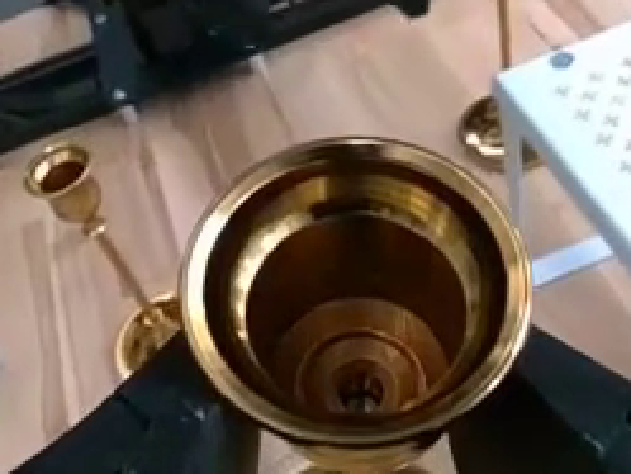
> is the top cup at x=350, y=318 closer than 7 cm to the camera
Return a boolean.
False
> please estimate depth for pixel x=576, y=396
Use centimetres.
7.6
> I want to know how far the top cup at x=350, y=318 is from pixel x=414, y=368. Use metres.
0.010
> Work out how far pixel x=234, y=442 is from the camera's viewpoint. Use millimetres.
78
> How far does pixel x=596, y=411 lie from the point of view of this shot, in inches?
2.8
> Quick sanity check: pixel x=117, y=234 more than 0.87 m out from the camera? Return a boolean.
False
